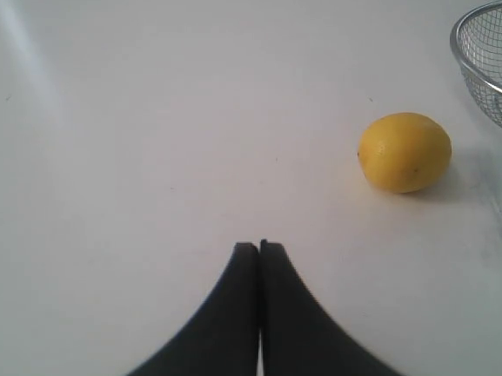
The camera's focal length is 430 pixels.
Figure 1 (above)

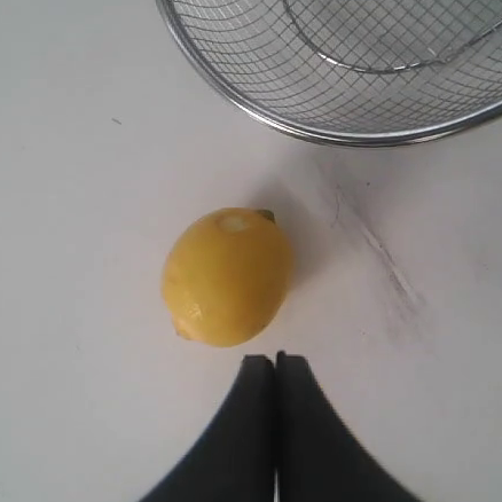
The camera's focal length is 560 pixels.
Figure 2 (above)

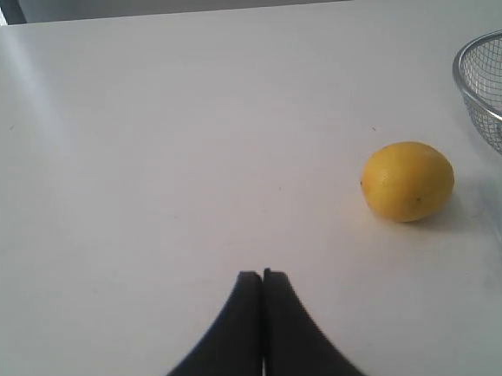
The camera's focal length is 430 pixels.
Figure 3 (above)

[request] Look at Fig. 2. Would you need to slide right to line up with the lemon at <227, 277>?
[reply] No
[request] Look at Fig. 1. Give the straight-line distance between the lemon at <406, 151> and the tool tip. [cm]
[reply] 18.5 cm
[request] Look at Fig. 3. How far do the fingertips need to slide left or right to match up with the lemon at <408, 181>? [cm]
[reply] Right 9.6 cm
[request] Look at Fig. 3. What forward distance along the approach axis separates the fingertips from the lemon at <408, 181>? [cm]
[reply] 15.7 cm
